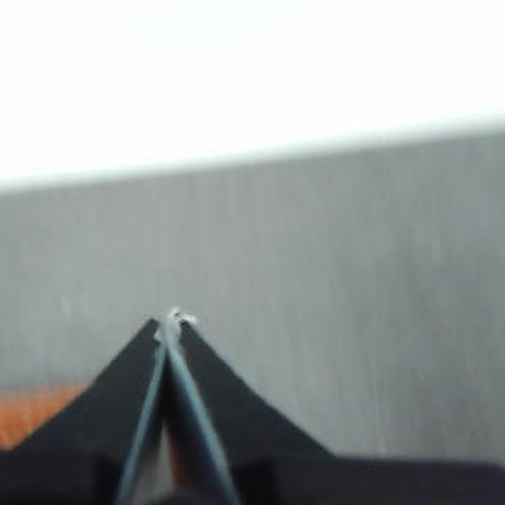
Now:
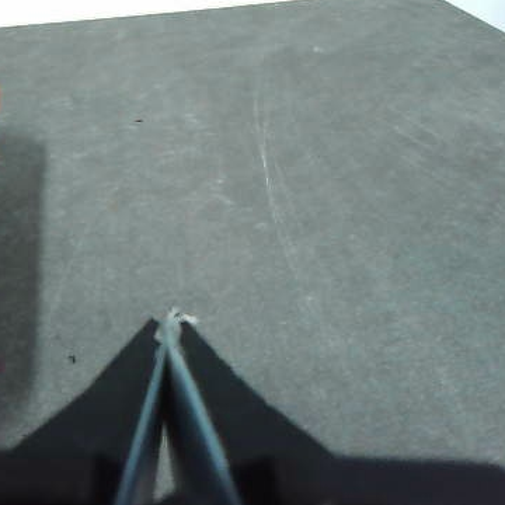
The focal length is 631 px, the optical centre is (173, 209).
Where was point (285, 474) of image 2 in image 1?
on the gripper
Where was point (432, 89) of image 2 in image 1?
out of view
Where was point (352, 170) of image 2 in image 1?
hidden
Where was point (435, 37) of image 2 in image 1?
out of view
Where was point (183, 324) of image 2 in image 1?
on the gripper
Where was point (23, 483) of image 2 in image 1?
on the gripper
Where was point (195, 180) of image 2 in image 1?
hidden
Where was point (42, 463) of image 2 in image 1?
on the gripper
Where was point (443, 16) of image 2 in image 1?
out of view
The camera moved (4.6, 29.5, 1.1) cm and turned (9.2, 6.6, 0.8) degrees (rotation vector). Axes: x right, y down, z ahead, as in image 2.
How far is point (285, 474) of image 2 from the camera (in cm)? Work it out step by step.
Match in image 1: it moves with the camera, so can't triangulate
Depth: about 5.6 cm
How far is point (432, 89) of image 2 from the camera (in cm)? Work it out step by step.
Match in image 1: out of view, so can't triangulate
Depth: about 52.3 cm
